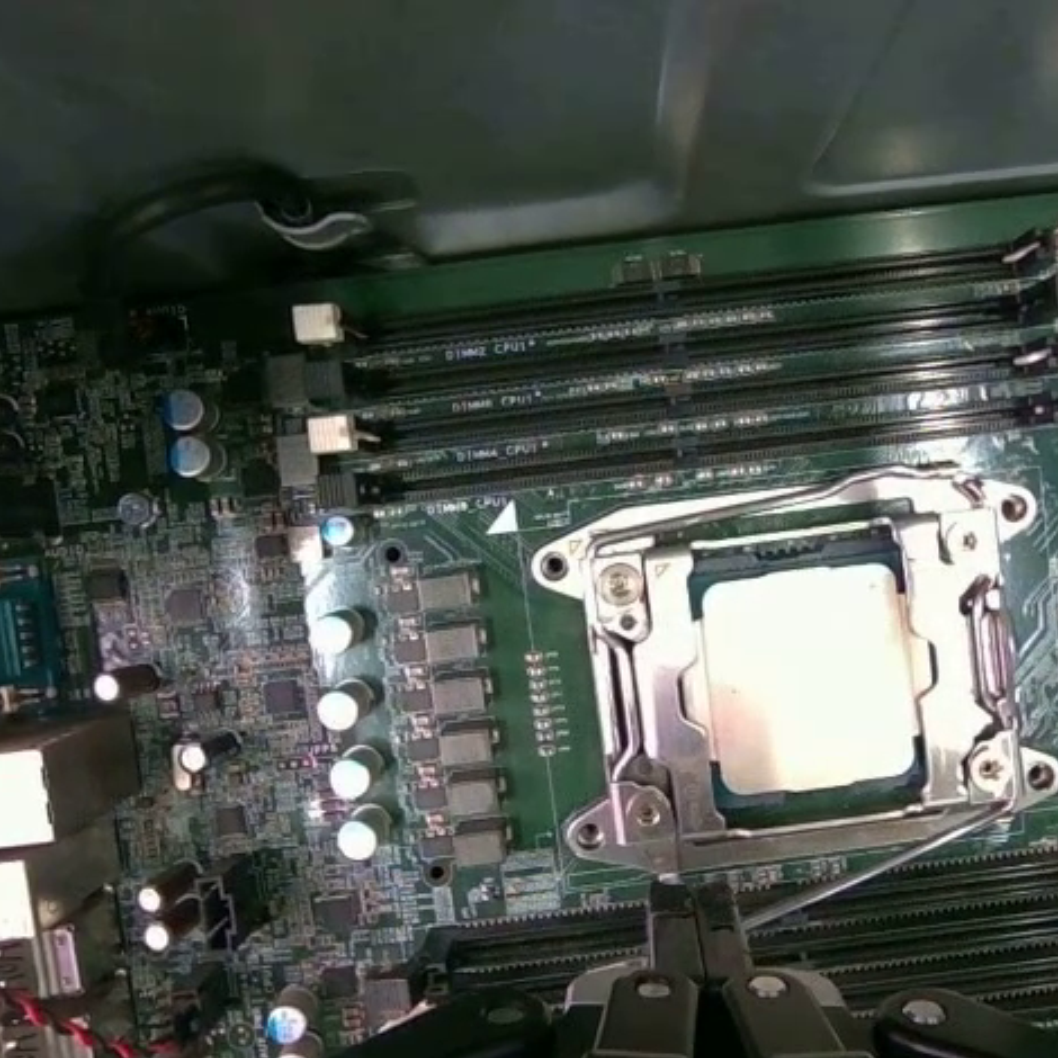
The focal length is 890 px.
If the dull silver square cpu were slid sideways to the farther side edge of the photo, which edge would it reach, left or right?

Left

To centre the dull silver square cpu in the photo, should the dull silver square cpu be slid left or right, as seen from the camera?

Left

